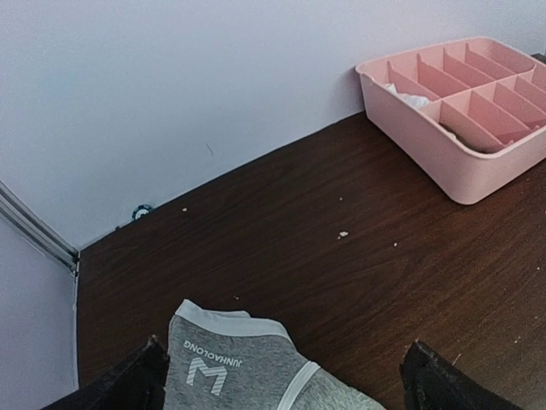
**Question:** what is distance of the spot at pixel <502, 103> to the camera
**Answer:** about 304 millimetres

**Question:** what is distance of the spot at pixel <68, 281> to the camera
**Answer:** about 380 millimetres

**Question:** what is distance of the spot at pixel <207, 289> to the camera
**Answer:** about 292 millimetres

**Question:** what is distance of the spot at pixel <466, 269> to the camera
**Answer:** about 232 millimetres

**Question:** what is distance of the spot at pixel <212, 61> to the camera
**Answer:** about 304 millimetres

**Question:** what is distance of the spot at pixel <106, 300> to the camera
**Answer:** about 314 millimetres

